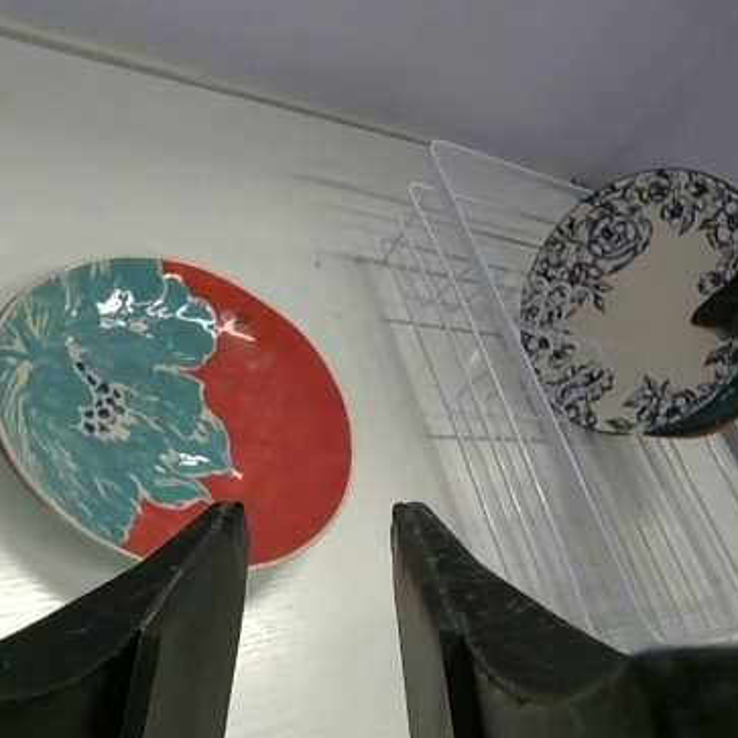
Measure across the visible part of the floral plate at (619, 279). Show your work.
Real span ≈ 21.4 cm
Edges: (625, 434), (652, 171)
Span in the image = √((652 - 625)² + (434 - 171)²) = 264 px
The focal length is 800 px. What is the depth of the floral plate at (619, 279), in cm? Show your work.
Depth = focal length · real span / span in the image = 800 · 21.4 / 264 = 64.8 cm
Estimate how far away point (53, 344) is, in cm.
43.1
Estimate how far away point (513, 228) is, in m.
0.85
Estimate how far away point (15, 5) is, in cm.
59.8
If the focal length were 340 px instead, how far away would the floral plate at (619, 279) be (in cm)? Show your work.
Depth = focal length · real span / span in the image = 340 · 21.4 / 264 = 27.6 cm
